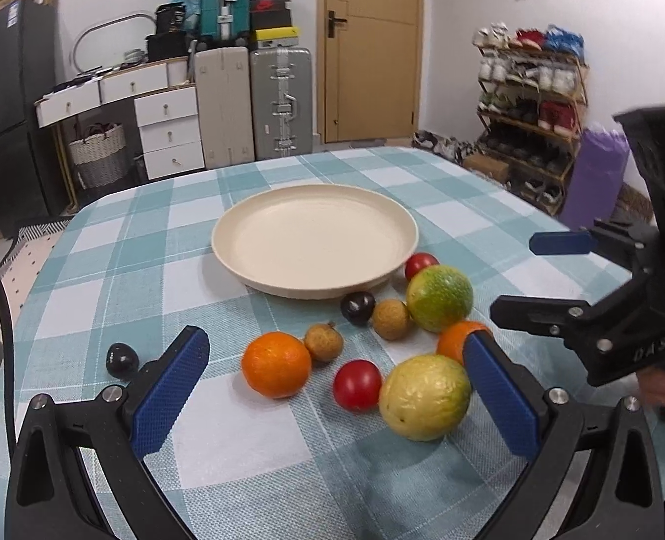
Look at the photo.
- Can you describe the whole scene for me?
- A table with a teal and white checked cloth holds an empty cream plate and a scatter of round fruits in orange, red, green, yellow, brown and black. Black gripper jaws with blue pads reach in from the bottom, and part of another gripper shows at the right. Behind the table are suitcases, a white desk with drawers, a wooden door and a rack full of shoes.
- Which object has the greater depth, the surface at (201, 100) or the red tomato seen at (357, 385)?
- It's the surface at (201, 100).
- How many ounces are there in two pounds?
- There are 32 ounces in two pounds.
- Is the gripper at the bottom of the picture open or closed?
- It's open.
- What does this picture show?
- A robot gripper reaches over a checked tablecloth with assorted small fruits and an empty cream plate on it, in a lived-in room.
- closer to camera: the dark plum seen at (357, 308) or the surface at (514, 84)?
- Going with the dark plum seen at (357, 308).
